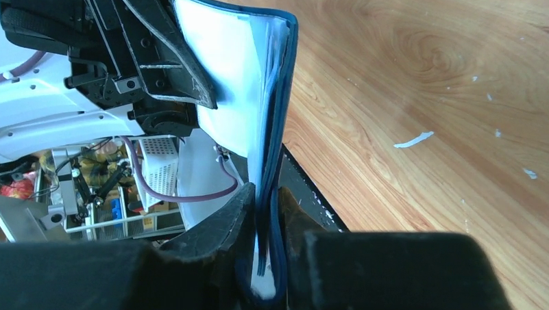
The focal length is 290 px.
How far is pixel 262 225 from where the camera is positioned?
117 millimetres

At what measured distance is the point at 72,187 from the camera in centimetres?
79.0

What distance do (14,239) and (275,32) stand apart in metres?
0.751

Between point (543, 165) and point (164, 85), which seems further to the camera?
point (164, 85)

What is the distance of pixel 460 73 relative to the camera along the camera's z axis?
0.179m

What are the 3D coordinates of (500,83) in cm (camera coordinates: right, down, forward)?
(12.6, -4.0, 16.1)

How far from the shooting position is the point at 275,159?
0.397ft

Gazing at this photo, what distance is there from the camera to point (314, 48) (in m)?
0.300

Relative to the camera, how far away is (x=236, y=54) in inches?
5.95

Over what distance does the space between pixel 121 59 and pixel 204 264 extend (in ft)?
0.710

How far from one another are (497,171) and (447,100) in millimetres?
52

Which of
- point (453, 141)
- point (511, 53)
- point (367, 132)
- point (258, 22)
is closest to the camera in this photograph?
point (258, 22)

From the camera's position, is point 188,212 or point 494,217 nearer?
point 494,217

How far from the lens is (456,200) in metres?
0.189

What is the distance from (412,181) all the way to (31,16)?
0.321 m

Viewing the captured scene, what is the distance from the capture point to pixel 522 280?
0.161m

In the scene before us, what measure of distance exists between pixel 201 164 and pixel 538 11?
0.651 metres

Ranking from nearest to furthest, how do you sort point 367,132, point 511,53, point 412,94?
1. point 511,53
2. point 412,94
3. point 367,132

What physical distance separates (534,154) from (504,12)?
78mm

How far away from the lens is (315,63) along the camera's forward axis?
0.299m

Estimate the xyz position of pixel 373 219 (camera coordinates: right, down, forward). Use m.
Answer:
(0.086, 0.056, 0.254)

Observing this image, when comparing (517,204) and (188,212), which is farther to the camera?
(188,212)

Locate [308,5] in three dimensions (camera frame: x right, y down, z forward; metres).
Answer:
(0.035, -0.155, 0.300)
